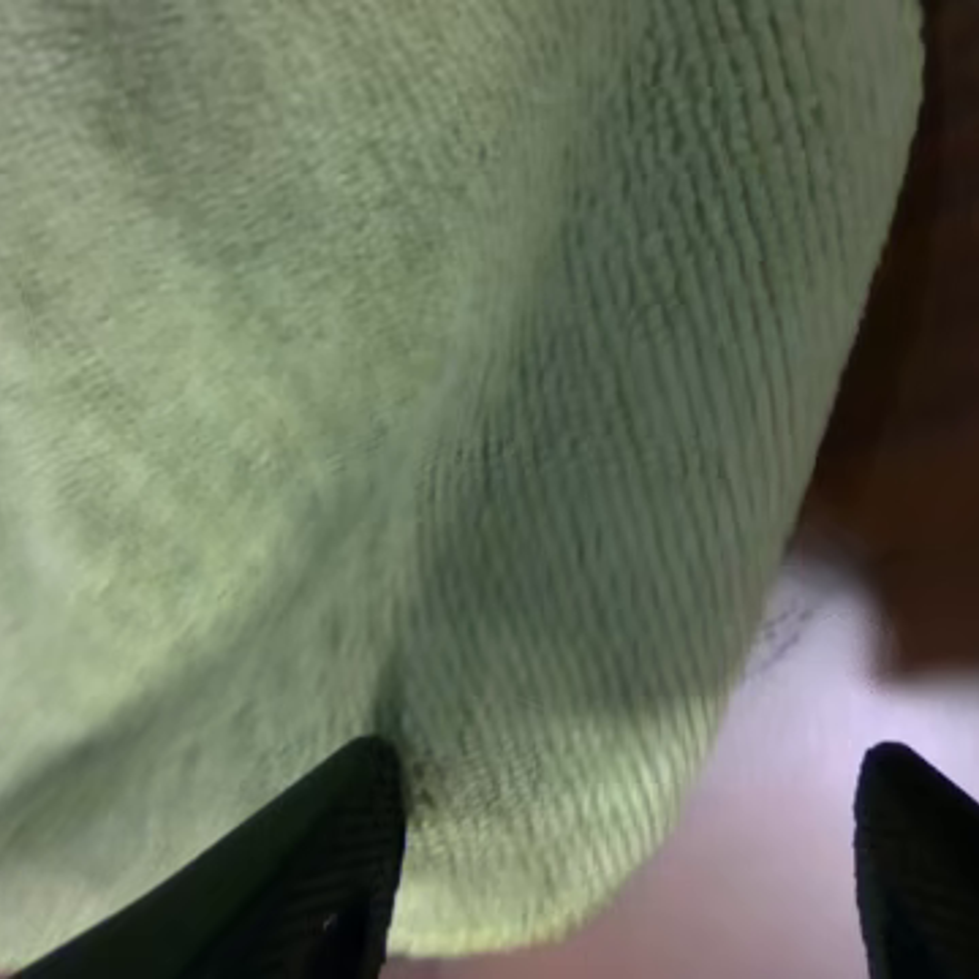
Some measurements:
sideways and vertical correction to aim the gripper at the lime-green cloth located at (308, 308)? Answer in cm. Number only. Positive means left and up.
[4.0, 4.5]
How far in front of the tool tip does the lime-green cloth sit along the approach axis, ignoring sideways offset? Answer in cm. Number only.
3.9
